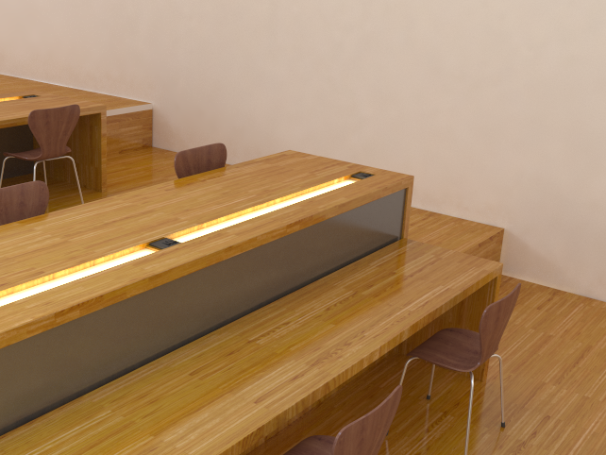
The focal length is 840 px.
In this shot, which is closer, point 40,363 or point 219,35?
point 40,363

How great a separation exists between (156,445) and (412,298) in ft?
4.85

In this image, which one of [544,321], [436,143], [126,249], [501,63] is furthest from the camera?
[436,143]

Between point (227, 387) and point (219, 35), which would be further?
point (219, 35)

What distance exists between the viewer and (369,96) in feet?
19.2

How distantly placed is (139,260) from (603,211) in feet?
10.8

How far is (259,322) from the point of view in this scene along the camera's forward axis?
10.4ft

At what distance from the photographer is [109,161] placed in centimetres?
654

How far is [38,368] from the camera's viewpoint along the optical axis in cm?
240

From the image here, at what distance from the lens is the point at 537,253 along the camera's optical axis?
17.8ft

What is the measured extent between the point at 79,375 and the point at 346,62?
12.6ft

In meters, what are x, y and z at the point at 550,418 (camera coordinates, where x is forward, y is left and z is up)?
(3.85, -1.11, -0.86)

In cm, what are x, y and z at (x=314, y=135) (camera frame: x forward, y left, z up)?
(618, -9, 68)

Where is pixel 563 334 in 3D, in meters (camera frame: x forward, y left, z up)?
(4.74, -1.44, -0.59)

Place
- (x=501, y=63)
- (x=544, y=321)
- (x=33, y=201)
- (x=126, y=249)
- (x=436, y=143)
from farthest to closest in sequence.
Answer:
(x=436, y=143), (x=501, y=63), (x=544, y=321), (x=33, y=201), (x=126, y=249)

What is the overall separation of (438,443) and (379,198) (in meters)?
1.14

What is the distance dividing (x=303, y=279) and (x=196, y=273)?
730mm

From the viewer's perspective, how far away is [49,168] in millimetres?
5982

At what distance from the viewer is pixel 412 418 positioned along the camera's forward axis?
3.76 meters

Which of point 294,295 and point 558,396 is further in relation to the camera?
point 558,396

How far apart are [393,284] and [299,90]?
286 centimetres

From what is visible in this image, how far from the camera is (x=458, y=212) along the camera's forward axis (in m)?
5.68

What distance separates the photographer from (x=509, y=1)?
5.17m
